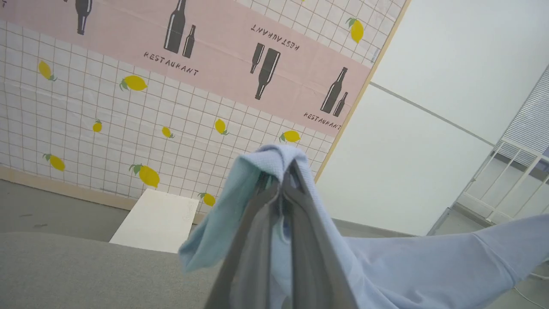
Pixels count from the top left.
The picture puts the spot at pixel column 479, row 107 at a depth of 115.8 cm.
The distance of the spot at pixel column 499, row 213 from the spot at pixel column 483, row 159 is about 203.1 cm.
Between the spot at pixel column 119, row 94 and the spot at pixel column 483, row 159, the one closer to the camera is the spot at pixel column 119, row 94.
The range from the camera to the spot at pixel column 499, row 213 is 248.6 cm.
